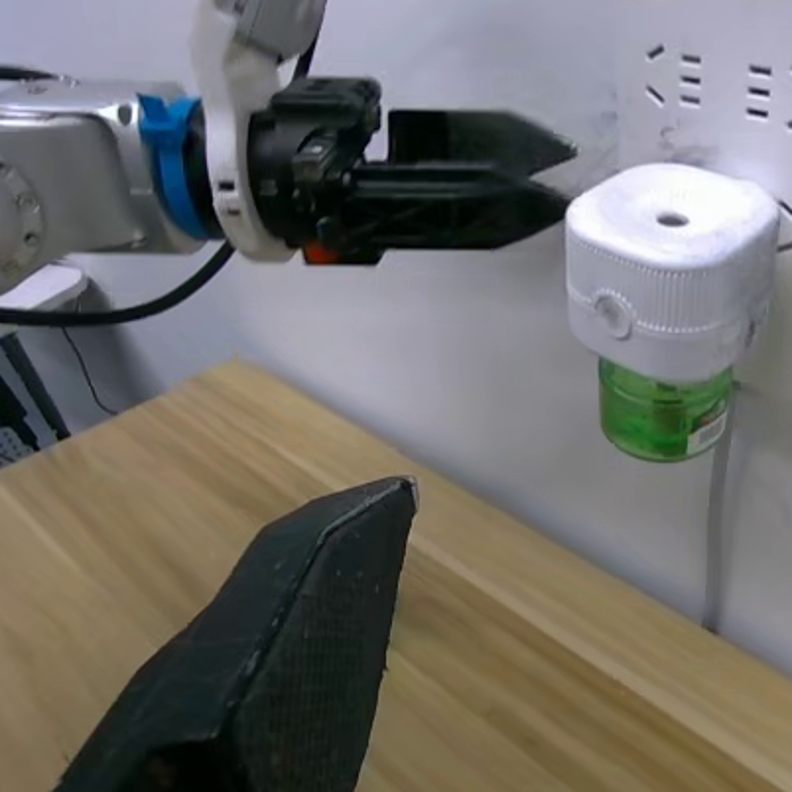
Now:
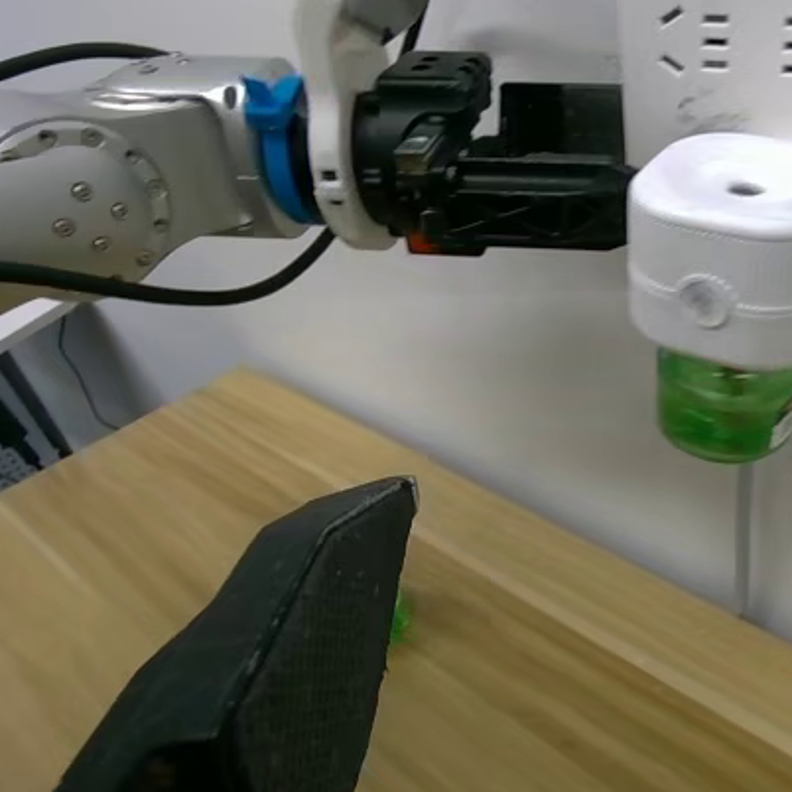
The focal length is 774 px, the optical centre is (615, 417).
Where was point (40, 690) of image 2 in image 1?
[24, 667]
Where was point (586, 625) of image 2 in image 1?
[556, 628]
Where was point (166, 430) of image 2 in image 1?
[163, 419]
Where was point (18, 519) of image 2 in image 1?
[14, 500]
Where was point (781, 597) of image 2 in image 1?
[745, 610]
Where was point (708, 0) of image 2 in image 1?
[684, 42]
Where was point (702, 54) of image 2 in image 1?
[680, 89]
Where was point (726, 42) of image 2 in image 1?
[699, 81]
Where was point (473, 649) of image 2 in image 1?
[445, 646]
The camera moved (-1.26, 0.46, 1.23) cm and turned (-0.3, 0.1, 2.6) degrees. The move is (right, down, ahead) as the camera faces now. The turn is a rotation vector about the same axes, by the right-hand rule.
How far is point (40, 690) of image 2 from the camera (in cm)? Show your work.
In image 1: (24, 667)
Lens distortion: too large to triangulate
Depth ≈ 40.0 cm
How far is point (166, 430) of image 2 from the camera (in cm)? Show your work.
In image 1: (163, 419)
Lens distortion: small
With the camera's turn undone = (163, 419) rotated by (0.3, -0.1, -2.6) degrees = (162, 436)
Shift in y = 436 − 430 = 6 px, too small to triangulate
Depth ≈ 58.2 cm
